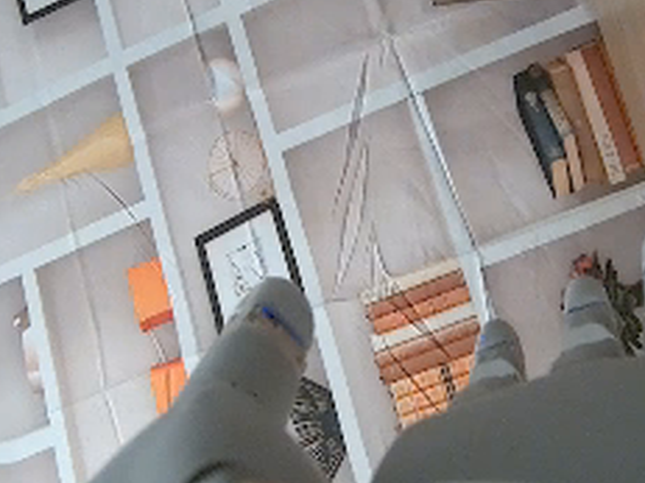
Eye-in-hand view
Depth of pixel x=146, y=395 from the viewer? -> ~68.5 centimeters.
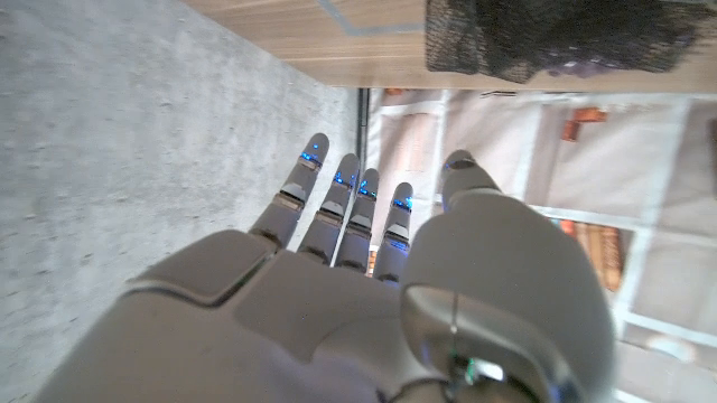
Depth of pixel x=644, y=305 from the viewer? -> ~43.8 centimeters.
